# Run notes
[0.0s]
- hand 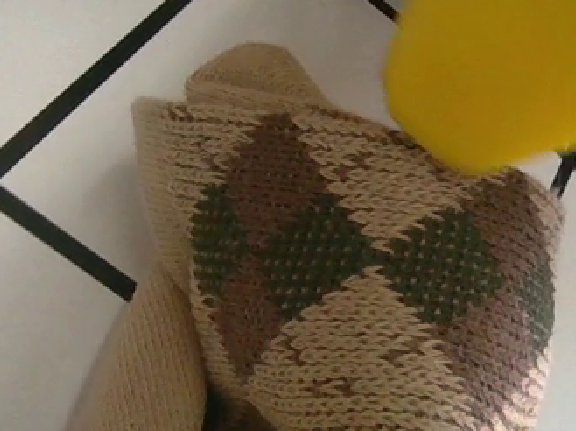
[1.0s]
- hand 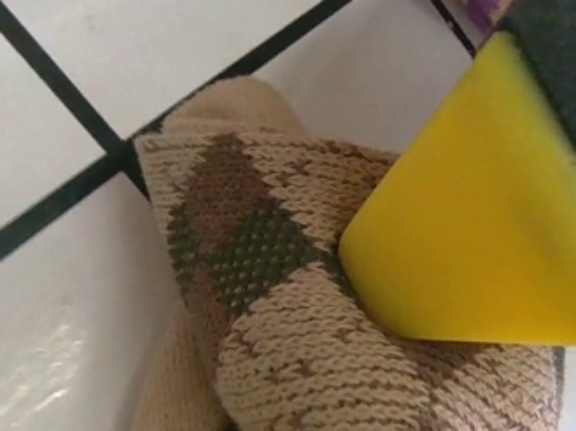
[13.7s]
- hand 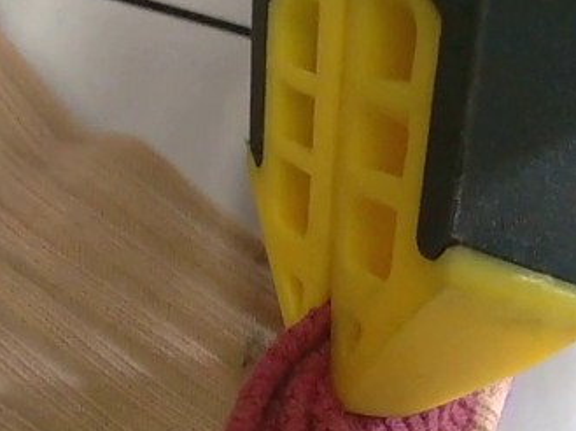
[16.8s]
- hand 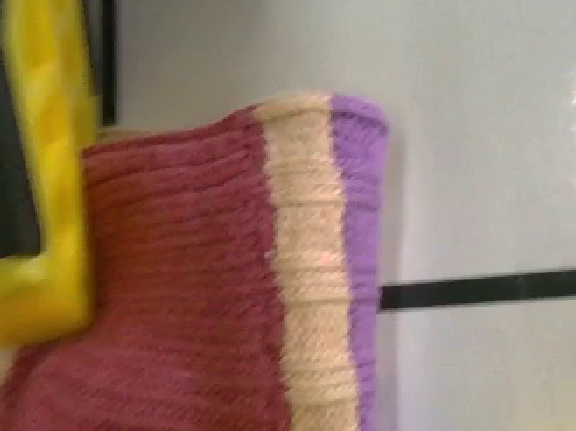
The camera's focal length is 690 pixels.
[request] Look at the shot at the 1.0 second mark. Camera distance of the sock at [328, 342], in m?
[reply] 0.086
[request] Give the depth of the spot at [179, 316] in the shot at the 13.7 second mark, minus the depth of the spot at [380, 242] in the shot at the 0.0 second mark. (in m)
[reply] 0.078
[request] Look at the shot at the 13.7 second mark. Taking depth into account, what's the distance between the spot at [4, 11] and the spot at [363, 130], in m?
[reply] 0.139
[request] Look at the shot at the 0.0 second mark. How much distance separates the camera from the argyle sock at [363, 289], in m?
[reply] 0.081
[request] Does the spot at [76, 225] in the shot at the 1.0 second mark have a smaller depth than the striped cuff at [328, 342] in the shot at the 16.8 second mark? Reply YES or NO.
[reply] NO
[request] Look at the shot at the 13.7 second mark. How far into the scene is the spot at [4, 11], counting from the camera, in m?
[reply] 0.191
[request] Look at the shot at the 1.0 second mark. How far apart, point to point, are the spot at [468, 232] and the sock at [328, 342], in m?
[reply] 0.024
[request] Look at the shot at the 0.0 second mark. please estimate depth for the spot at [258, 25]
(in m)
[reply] 0.162
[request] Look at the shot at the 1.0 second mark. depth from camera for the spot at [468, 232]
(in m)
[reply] 0.074
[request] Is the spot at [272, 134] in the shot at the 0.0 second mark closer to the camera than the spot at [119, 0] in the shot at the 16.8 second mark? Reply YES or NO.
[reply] YES
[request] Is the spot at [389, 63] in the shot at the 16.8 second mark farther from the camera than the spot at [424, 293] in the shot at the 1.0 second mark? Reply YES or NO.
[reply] YES
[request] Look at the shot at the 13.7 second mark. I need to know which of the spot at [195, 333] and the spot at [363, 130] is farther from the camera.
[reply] spot at [195, 333]
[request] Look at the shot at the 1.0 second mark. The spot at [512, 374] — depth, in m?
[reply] 0.098
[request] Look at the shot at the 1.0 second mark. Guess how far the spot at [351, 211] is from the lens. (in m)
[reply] 0.101
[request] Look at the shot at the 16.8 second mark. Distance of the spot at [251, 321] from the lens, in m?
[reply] 0.091
